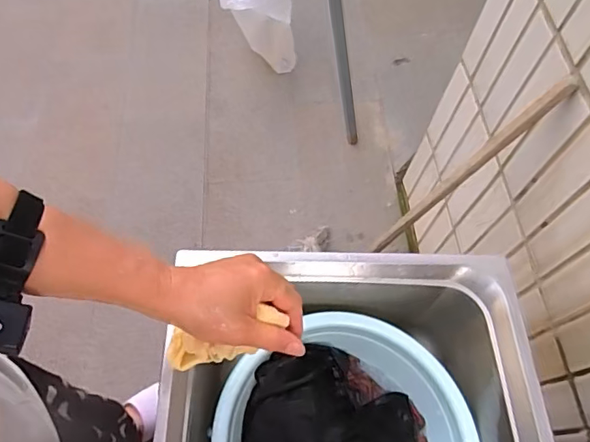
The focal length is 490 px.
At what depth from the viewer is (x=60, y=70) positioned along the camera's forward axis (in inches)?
70.51

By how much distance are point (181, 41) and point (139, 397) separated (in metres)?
1.305

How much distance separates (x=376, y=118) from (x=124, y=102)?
886 mm

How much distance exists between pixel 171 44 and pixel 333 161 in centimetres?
82.8

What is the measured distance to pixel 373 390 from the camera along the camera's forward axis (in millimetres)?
754

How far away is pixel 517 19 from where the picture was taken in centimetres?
81.2

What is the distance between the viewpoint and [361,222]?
1.521 metres

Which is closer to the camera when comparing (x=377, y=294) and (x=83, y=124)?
(x=377, y=294)

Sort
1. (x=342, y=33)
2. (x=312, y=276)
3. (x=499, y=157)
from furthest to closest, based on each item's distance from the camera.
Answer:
(x=342, y=33) → (x=499, y=157) → (x=312, y=276)

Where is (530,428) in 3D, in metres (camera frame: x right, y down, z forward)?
(0.246, 0.217, 0.572)

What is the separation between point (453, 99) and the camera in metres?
1.109

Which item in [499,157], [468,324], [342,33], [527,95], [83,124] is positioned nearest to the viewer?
[468,324]

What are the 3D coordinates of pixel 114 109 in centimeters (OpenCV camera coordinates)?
(-64.0, -39.7, 164.7)

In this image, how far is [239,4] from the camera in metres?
1.443

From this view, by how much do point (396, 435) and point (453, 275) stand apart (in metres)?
0.236

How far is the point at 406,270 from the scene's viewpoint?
66.7 cm

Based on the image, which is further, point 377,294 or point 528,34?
point 528,34

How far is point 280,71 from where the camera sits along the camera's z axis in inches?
68.10

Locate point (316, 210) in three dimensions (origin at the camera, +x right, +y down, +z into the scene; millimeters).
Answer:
(61, -38, 1522)

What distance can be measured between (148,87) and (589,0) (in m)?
1.438

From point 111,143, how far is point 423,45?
117.1 centimetres

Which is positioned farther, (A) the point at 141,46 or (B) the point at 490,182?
(A) the point at 141,46

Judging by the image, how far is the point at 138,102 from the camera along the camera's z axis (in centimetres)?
168.4
